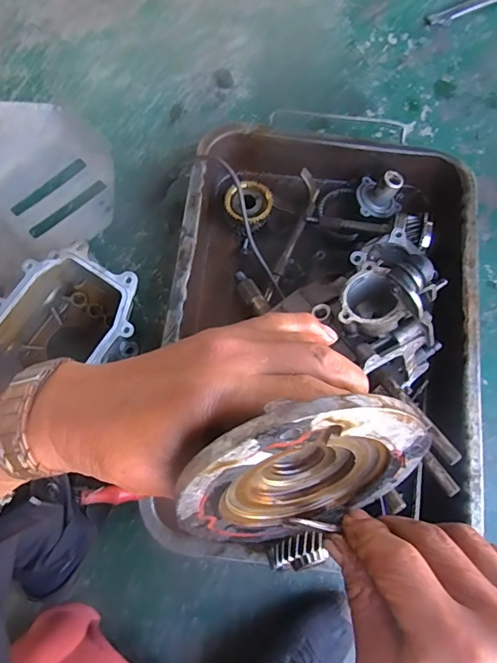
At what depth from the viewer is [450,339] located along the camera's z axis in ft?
2.186

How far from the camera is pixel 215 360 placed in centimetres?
19.0

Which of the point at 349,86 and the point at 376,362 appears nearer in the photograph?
the point at 376,362

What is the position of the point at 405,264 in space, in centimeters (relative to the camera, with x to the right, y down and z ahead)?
(15.7, -6.7, 45.7)

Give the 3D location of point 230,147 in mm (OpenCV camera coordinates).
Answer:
(-28, -293, 729)

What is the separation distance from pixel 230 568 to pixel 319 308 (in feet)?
1.303

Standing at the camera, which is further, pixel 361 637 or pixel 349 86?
pixel 349 86

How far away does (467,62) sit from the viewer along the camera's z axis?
0.884 m

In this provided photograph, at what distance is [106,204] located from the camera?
77.3 centimetres

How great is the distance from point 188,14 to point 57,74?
0.286m

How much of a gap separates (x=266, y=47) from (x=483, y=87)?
0.421 meters

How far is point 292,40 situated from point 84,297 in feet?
2.140

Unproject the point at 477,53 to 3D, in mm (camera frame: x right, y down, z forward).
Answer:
(446, -542, 889)

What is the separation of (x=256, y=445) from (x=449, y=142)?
33.55 inches

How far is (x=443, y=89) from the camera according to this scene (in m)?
0.867

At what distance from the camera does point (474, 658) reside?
0.528ft

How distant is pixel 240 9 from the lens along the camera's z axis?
921 millimetres

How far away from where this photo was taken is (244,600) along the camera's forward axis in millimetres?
646

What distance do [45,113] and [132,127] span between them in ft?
0.481

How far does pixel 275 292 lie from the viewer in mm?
736

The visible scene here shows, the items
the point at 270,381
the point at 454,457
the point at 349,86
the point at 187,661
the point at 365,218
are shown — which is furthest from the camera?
the point at 349,86

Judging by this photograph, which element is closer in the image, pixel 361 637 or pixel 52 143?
pixel 361 637

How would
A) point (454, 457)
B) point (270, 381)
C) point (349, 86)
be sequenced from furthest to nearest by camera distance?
point (349, 86), point (454, 457), point (270, 381)
